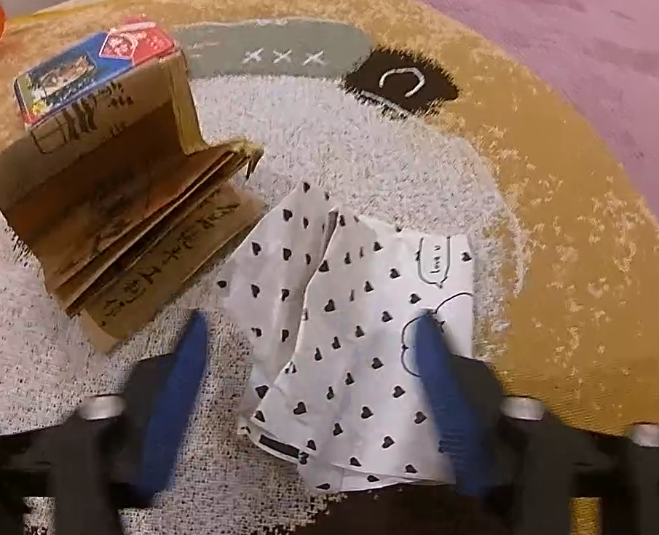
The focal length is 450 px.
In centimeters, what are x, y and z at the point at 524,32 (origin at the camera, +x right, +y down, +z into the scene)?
(33.5, -38.5, 62.9)

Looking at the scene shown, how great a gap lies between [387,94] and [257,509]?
0.578 feet

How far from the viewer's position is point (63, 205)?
0.453ft

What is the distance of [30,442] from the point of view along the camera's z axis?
0.068m

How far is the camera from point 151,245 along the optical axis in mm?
149

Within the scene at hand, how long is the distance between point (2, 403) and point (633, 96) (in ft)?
2.570

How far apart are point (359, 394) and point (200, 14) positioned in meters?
0.246

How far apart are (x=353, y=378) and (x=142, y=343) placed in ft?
0.221

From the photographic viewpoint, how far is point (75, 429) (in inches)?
2.72

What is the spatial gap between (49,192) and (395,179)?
0.417 ft

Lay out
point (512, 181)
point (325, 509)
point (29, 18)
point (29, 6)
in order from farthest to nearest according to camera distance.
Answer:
point (29, 6)
point (29, 18)
point (512, 181)
point (325, 509)

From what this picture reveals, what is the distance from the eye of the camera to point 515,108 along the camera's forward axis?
7.49 inches

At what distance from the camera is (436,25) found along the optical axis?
231mm

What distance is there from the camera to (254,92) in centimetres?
19.8

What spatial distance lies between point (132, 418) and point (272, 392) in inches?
1.67

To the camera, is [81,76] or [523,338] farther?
[81,76]

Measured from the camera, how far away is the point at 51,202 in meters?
0.134

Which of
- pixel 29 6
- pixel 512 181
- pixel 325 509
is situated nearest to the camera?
pixel 325 509

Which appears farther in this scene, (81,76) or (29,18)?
(29,18)

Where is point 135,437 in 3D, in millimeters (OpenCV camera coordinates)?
(-35, 32, 72)

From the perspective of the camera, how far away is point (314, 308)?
0.405 feet

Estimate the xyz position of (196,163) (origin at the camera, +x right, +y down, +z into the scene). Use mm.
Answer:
(-47, -37, 152)

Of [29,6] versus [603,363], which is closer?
[603,363]
